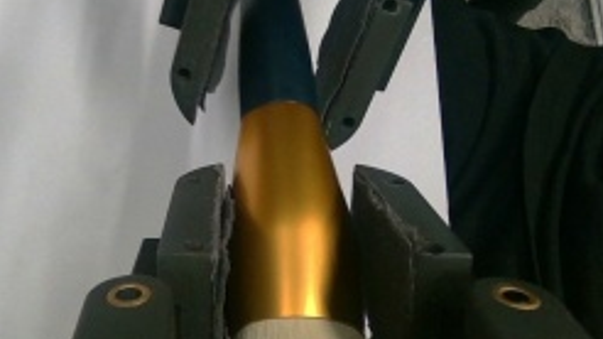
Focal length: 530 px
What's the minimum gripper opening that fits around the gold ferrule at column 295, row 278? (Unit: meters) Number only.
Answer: 0.017
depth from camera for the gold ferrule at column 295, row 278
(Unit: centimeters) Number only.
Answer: 7.3
